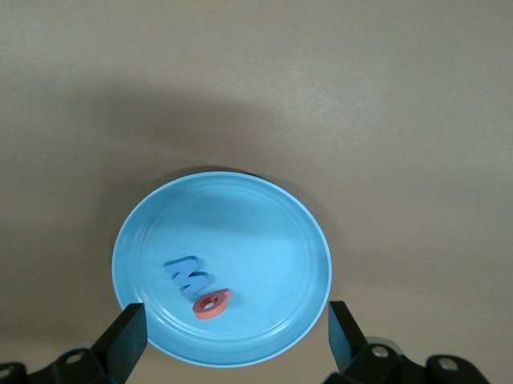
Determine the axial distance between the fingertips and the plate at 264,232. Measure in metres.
0.126 m
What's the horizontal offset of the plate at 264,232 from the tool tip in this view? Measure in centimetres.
1.8 cm to the right
